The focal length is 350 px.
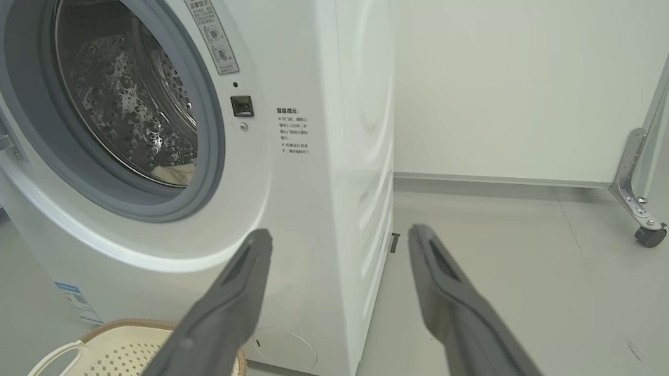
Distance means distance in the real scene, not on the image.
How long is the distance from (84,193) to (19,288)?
60.8 centimetres

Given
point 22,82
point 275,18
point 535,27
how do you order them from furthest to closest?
point 535,27, point 22,82, point 275,18

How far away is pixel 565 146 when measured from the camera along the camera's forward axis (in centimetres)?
91.3

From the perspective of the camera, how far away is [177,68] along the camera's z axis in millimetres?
355

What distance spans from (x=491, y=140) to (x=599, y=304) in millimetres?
466

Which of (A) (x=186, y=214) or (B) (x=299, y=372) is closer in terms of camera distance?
(A) (x=186, y=214)

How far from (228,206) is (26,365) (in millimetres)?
609

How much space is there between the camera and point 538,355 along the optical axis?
59.0 cm

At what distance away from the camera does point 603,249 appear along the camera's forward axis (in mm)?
804

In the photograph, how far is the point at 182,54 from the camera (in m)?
0.350

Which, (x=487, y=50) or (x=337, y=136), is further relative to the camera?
(x=487, y=50)

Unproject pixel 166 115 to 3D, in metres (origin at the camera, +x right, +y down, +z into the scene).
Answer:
(-0.321, -0.138, 0.676)

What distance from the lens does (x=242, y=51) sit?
334mm

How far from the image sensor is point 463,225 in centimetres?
93.7

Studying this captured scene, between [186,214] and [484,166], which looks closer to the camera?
[186,214]

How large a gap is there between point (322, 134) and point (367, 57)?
0.559 feet

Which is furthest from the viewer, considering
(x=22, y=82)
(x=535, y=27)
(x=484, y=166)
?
(x=484, y=166)

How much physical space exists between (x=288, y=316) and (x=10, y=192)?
18.98 inches

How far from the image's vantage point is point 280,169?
36.9cm

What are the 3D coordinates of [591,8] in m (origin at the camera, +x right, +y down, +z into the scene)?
(0.571, -0.401, 0.750)

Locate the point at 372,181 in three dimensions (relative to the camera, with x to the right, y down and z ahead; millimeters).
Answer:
(61, -9, 553)

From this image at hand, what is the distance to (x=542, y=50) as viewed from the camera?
0.814m

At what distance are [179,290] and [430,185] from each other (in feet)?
2.714
